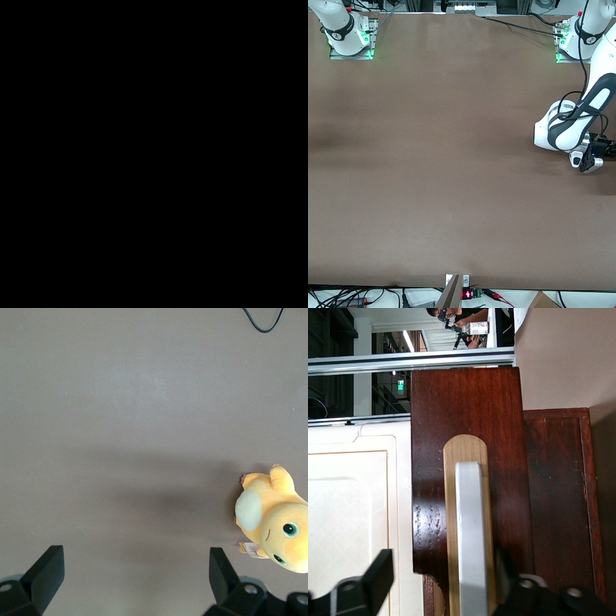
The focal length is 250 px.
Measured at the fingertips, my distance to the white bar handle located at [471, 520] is 1.8 inches.
